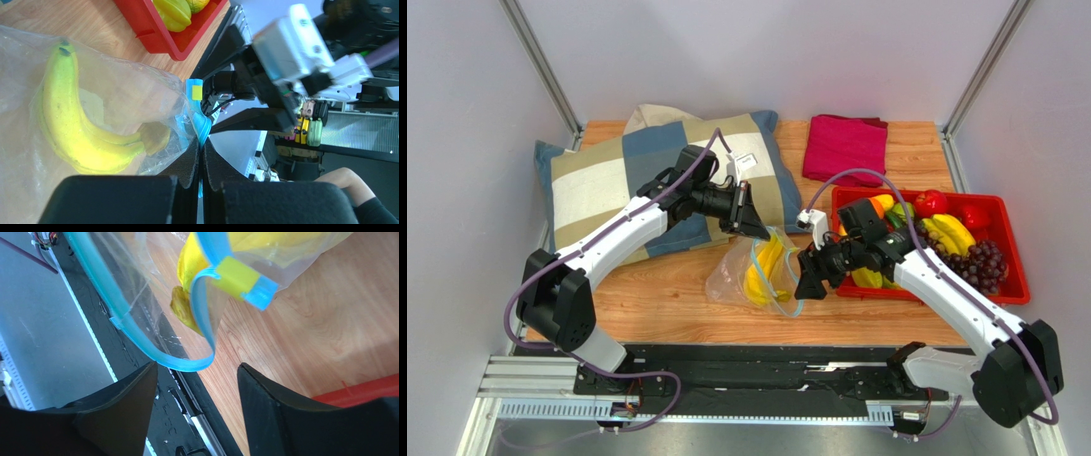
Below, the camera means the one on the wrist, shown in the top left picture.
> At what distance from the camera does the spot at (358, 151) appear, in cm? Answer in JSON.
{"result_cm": 358.7}
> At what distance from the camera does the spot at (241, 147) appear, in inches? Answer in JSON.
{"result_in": 30.2}
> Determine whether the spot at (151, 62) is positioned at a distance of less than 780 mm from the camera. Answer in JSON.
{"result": true}
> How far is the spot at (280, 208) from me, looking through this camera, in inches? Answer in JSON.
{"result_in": 1.2}
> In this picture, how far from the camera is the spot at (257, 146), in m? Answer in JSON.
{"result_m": 0.906}
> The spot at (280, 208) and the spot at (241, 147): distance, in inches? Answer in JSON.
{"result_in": 29.8}
